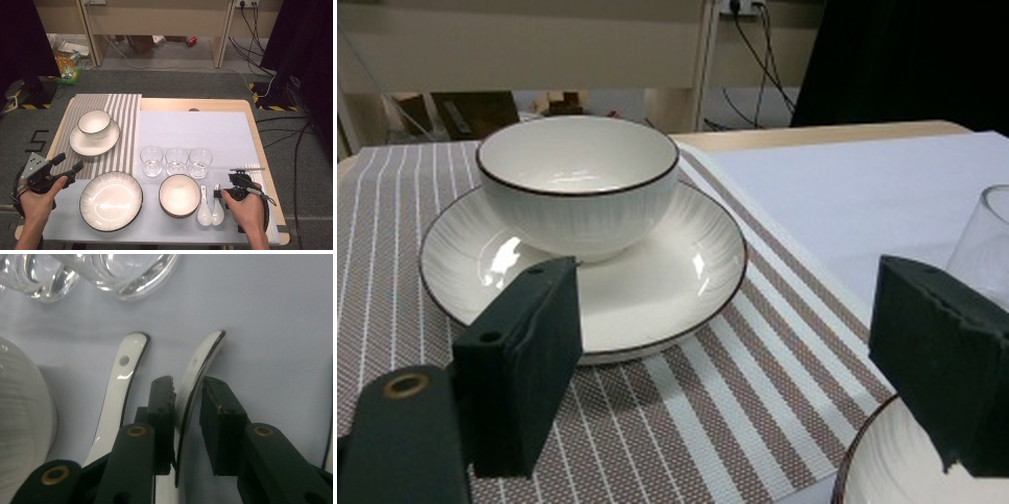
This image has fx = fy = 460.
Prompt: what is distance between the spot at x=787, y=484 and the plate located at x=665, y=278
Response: 5.3 in

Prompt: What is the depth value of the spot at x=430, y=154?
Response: 17.5 in

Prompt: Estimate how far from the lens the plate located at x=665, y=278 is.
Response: 11.2 in

